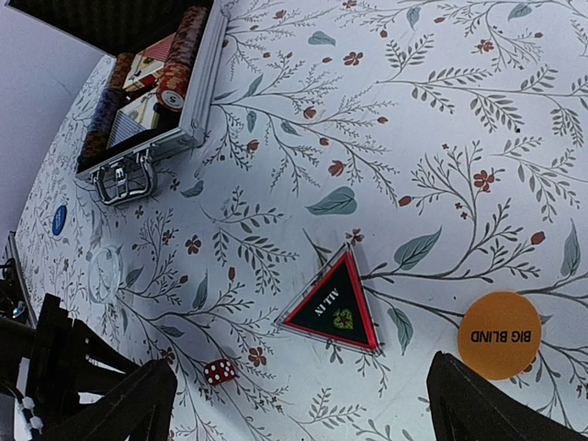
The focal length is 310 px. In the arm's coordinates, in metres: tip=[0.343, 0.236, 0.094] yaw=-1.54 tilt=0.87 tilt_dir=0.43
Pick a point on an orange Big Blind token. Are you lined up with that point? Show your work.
Orange Big Blind token: at (501, 325)
Spot straight below the gripper: (363, 353)
Error right in the picture: about 0.080 m
Error up in the picture: about 0.008 m
Picture right, in the arm's axes = (cos(yaw), sin(yaw)) = (cos(-1.54), sin(-1.54)) = (0.031, -1.000)
Picture up, in the arm's axes = (-sin(yaw), cos(yaw)) = (1.000, 0.031)
Move = error right * picture right + error up * picture up = 0.080 * (0.031, -1.000) + 0.008 * (1.000, 0.031) = (0.010, -0.080) m
Target = tip + move = (0.343, 0.236) + (0.010, -0.080) = (0.353, 0.156) m
Distance to move = sqrt(0.010^2 + (-0.080)^2) = 0.081 m
Lined up (within 0.02 m)? 0.081 >= 0.02, so no
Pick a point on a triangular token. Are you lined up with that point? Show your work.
Triangular token: at (333, 312)
Spot straight below the gripper: (363, 353)
Error right in the picture: about -0.015 m
Error up in the picture: about 0.025 m
Picture right, in the arm's axes = (cos(yaw), sin(yaw)) = (cos(-1.54), sin(-1.54)) = (0.031, -1.000)
Picture up, in the arm's axes = (-sin(yaw), cos(yaw)) = (1.000, 0.031)
Move = error right * picture right + error up * picture up = -0.015 * (0.031, -1.000) + 0.025 * (1.000, 0.031) = (0.025, 0.016) m
Target = tip + move = (0.343, 0.236) + (0.025, 0.016) = (0.368, 0.252) m
Distance to move = sqrt(0.025^2 + 0.016^2) = 0.030 m
Lined up (within 0.02 m)? 0.030 >= 0.02, so no
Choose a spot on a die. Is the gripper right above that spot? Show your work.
Die: at (219, 371)
Spot straight below the gripper: (363, 353)
Error right in the picture: about -0.093 m
Error up in the picture: about -0.013 m
Picture right, in the arm's axes = (cos(yaw), sin(yaw)) = (cos(-1.54), sin(-1.54)) = (0.031, -1.000)
Picture up, in the arm's axes = (-sin(yaw), cos(yaw)) = (1.000, 0.031)
Move = error right * picture right + error up * picture up = -0.093 * (0.031, -1.000) + (-0.013) * (1.000, 0.031) = (-0.016, 0.093) m
Target = tip + move = (0.343, 0.236) + (-0.016, 0.093) = (0.327, 0.329) m
Distance to move = sqrt((-0.016)^2 + 0.093^2) = 0.094 m
Lined up (within 0.02 m)? 0.094 >= 0.02, so no
